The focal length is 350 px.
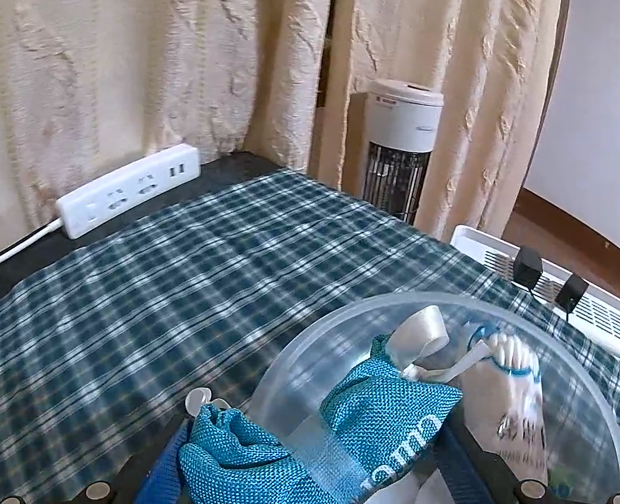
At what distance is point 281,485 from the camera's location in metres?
0.08

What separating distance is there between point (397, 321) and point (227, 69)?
0.38m

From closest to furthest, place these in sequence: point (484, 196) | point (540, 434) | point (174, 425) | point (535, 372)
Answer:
1. point (174, 425)
2. point (540, 434)
3. point (535, 372)
4. point (484, 196)

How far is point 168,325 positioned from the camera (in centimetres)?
23.1

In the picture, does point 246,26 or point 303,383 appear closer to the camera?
point 303,383

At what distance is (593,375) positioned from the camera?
0.20 meters

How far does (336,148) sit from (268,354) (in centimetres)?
39.3

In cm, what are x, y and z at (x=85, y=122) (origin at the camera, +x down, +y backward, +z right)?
(-15.7, -31.3, -24.4)

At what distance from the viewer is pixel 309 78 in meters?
0.42

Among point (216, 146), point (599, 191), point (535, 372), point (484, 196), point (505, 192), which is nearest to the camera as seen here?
point (535, 372)

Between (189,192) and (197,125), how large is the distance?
0.10m

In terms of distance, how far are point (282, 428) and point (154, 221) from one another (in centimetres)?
27.4

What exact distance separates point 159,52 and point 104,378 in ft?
1.10

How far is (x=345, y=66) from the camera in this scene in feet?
1.51

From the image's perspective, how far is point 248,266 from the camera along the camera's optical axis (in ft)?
0.95

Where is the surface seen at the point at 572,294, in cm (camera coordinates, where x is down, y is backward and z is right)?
(4.5, -43.9, 41.3)

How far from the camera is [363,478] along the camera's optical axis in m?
0.08

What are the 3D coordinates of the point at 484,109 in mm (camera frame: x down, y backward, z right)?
(-403, -807, 453)

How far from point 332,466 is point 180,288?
0.698 ft

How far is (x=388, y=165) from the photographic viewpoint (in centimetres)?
55.3

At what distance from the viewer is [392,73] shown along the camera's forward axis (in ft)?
1.83

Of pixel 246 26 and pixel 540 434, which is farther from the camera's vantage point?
pixel 246 26

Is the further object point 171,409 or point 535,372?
point 171,409
